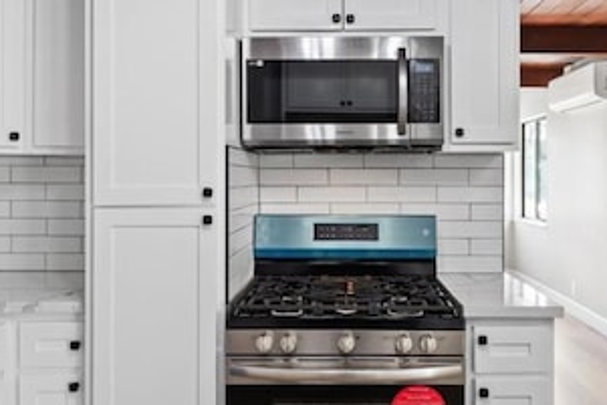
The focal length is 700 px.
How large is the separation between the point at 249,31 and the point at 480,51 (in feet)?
2.92

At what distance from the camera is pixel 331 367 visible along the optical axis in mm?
2236

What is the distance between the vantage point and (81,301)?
2444mm

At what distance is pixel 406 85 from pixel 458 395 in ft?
3.53

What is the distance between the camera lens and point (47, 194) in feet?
9.61

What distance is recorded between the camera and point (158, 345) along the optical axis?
232 centimetres

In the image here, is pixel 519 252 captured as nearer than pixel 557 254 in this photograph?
No

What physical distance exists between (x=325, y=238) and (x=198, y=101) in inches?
35.6

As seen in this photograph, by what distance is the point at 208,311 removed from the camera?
2.31 metres

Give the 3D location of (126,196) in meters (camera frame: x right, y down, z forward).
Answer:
(-0.57, -0.02, 2.32)

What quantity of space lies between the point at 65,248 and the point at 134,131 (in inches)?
33.4

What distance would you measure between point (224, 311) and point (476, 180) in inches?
48.7

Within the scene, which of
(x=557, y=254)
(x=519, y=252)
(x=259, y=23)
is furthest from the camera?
(x=519, y=252)

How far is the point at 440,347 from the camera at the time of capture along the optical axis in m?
2.22

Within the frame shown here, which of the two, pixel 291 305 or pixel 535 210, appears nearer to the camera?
pixel 291 305

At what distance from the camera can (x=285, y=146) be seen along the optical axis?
262cm

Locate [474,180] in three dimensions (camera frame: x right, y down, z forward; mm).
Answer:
(726, -95, 2925)

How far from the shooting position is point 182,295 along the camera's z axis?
7.59 ft

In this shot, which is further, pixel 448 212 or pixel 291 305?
pixel 448 212

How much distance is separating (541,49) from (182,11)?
3.31m

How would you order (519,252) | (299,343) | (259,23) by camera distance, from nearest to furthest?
1. (299,343)
2. (259,23)
3. (519,252)

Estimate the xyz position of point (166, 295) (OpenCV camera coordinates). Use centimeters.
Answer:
(-44, 30, 231)

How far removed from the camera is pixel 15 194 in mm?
2938
